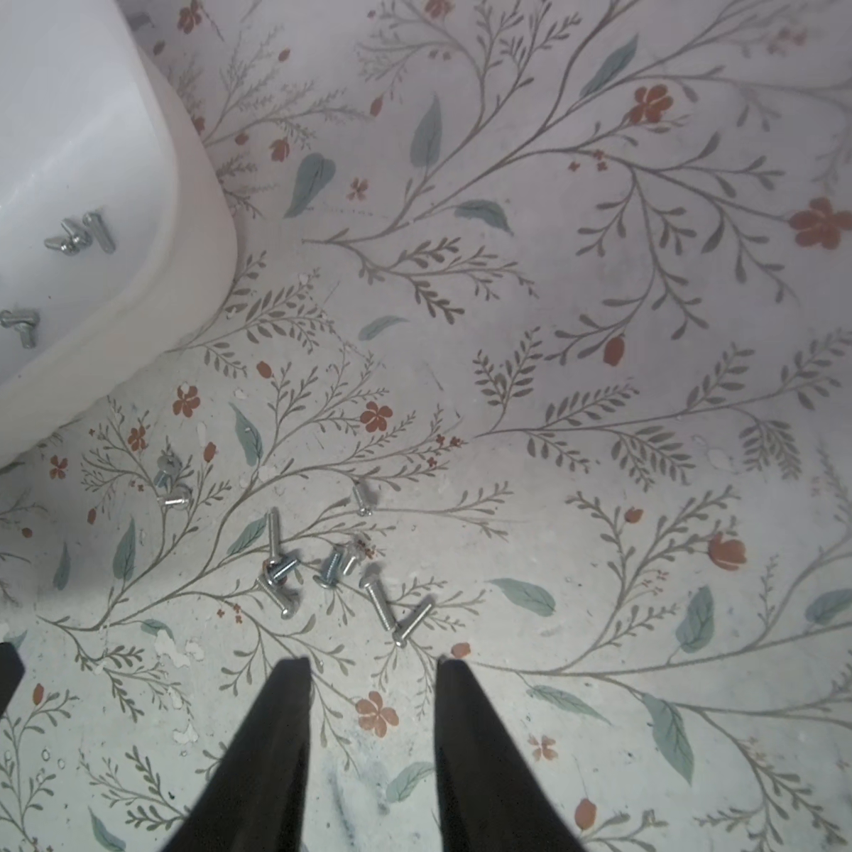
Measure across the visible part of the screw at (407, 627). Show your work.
Real size ≈ 2.4 cm
Opposite edges: (395, 644), (429, 598)
Apparent size = √((429 - 395)² + (644 - 598)²) = 57 px
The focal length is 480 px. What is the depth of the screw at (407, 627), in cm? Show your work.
Distance = focal length × real size / apparent size = 480 × 2.4 / 57 = 20.2 cm
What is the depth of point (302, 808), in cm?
9.2
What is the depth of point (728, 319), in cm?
18.0
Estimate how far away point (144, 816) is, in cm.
24.7
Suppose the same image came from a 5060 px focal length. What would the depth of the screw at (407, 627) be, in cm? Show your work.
Distance = focal length × real size / apparent size = 5060 × 2.4 / 57 = 213.1 cm
